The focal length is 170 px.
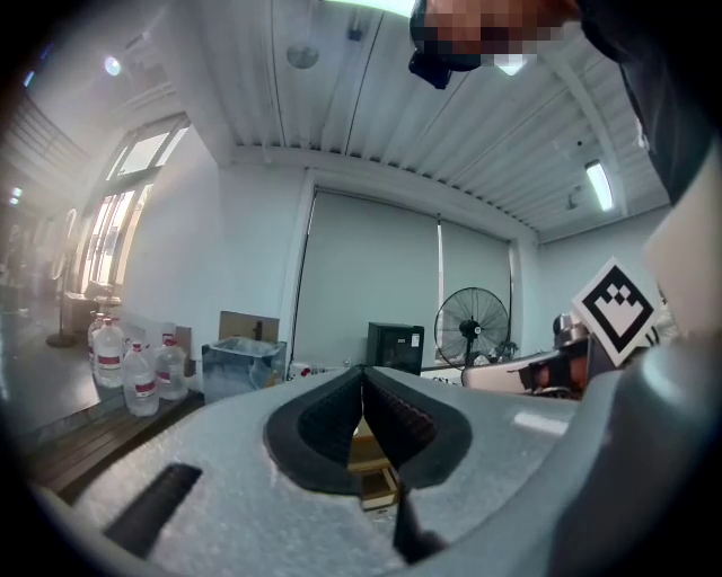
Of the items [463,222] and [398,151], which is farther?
[463,222]

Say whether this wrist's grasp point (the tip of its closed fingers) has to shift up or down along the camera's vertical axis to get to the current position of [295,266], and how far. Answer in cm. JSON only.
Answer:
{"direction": "up", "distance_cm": 22.6}

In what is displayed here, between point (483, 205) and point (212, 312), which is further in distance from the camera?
point (483, 205)

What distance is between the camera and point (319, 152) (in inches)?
68.10

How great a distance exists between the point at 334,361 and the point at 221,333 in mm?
1202

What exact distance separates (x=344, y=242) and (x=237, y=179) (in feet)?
5.012

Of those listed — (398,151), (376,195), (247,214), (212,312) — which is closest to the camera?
(212,312)

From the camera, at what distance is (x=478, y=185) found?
1999mm

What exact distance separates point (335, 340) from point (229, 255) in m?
1.443

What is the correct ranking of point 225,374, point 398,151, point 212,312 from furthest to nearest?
point 398,151 → point 212,312 → point 225,374

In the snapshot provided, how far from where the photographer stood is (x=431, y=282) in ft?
7.098

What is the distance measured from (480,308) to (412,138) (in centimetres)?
193.6

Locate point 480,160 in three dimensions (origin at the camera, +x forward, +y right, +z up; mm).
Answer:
(1580, 1475, 1539)

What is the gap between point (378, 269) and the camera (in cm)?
201.6

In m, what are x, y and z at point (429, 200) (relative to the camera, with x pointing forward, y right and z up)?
(2.077, 0.920, 1.140)

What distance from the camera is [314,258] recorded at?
1872 mm

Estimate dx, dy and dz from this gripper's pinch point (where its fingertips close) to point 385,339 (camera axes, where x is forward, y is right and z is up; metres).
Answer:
(1.183, 0.181, -0.386)

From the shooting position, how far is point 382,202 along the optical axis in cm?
215.4

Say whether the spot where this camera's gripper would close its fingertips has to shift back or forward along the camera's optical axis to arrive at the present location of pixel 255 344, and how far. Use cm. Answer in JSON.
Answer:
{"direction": "forward", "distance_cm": 119.4}

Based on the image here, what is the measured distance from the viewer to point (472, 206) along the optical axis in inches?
88.13

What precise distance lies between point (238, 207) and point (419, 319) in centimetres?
249.5

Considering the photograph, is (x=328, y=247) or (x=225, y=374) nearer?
(x=225, y=374)

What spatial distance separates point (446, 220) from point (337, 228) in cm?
167.7

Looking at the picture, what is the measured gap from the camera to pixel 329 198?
2006mm

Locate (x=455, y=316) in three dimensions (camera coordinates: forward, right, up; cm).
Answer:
(164.1, 98.7, -33.8)

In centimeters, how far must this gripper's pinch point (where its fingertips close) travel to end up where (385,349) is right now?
127.6

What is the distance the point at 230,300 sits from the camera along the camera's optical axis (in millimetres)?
1429
